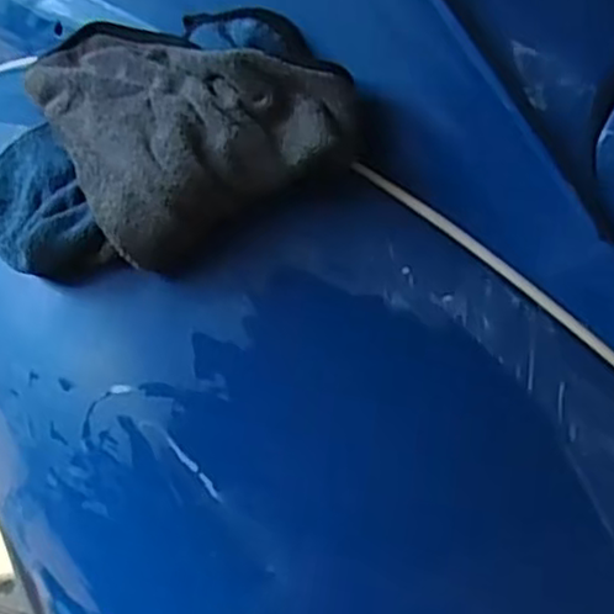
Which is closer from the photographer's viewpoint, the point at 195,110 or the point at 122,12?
the point at 195,110

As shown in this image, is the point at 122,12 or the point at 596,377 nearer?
the point at 596,377

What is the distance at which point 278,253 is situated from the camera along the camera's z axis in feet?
1.373

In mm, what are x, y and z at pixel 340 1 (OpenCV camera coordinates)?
(17, -159, 444)

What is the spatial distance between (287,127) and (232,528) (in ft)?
0.665

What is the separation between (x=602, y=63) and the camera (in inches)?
16.01

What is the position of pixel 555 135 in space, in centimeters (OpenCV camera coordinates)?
(11.9, -8.2, 41.0)

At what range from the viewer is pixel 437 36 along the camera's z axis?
16.68 inches

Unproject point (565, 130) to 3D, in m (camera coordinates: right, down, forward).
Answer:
(0.124, -0.085, 0.410)

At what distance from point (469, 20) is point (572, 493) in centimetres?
23.1

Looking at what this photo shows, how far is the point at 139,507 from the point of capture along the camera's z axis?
395 millimetres

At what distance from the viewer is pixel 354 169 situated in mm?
443

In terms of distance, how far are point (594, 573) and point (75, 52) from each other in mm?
429

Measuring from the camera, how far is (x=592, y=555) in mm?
380

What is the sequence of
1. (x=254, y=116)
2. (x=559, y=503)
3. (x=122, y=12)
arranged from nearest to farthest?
(x=559, y=503) < (x=254, y=116) < (x=122, y=12)

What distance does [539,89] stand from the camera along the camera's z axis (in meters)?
0.410

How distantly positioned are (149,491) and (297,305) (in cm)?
11.4

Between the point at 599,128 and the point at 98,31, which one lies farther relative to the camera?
the point at 98,31

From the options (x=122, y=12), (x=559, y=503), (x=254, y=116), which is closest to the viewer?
(x=559, y=503)

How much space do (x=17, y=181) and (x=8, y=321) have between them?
80 mm

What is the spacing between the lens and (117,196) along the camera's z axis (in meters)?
0.407

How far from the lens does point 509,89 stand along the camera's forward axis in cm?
41.3

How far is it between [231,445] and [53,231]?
0.458ft
